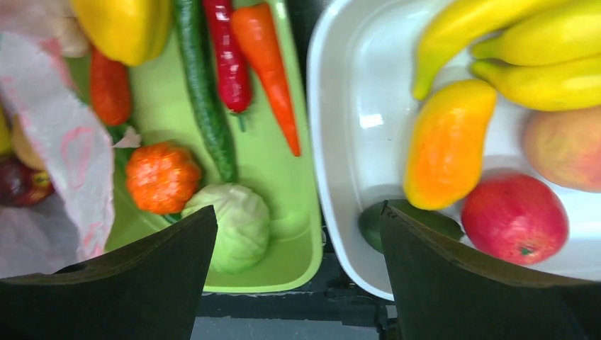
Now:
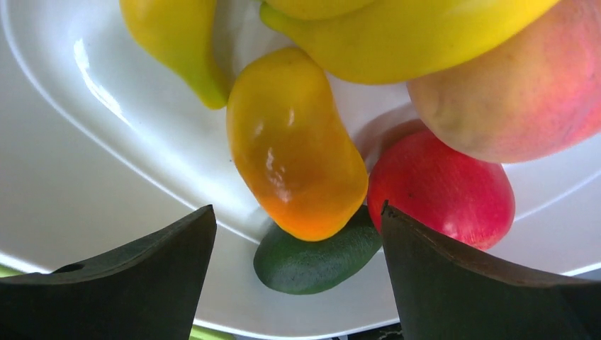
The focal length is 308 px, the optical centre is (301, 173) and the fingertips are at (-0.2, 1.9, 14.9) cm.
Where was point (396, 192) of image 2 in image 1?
[496, 190]
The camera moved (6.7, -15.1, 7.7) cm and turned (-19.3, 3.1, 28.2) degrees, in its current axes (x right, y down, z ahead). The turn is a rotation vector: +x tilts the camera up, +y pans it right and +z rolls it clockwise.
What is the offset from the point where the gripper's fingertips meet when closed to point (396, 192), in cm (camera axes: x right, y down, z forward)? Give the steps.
Match in image 1: (496, 190)
Lens distortion: small
Corrected for the turn = (496, 190) rotated by (19.3, -3.1, -28.2) degrees = (448, -9)
Shift in y = -9 - 192 = -201 px
Pixels from centre = -9 - 173 = -182 px
Depth = (focal length × move down - pixels from centre × move ahead) / shift = (308 × (-15.1) - (-182) × 7.7) / (-201) = (-4650.8 - (-1401.4)) / (-201) = -3249.4 / (-201) = 16.2 cm
Right of the camera = (x - centre x) × depth / focal length = (396 - 301) × 16.2 / 308 = 5.0 cm
Down from the camera = (y - centre y) × depth / focal length = (192 - 173) × 16.2 / 308 = 1.0 cm
From the fingertips = (right, down, depth) - fingertips = (5.0, 1.0, 16.2) - (-0.2, 1.9, 14.9) = (5.2, -0.9, 1.3) cm
Would closing now pinch that exact spot? no
